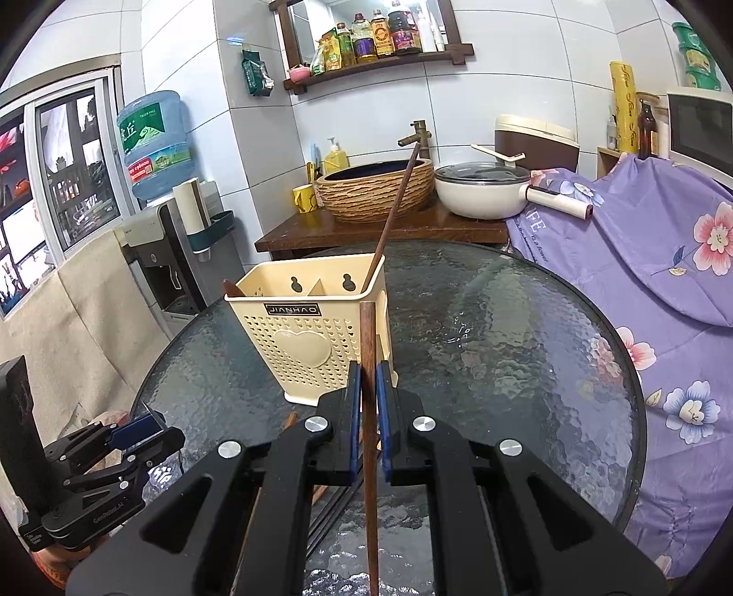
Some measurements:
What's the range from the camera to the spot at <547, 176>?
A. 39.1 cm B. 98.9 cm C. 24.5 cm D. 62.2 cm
D
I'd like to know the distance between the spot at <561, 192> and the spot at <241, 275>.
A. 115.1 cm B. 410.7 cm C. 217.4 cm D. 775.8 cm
A
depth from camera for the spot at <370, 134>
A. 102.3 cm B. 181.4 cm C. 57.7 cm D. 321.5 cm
A
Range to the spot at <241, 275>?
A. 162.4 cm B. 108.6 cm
B
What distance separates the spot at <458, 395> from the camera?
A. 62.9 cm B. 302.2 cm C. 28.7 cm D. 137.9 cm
C
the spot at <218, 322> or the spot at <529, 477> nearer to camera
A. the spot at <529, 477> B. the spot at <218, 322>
A
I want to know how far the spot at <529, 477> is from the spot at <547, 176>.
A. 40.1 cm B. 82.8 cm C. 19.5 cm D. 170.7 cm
B
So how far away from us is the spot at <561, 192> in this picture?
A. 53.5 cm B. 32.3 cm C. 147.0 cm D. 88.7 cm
A
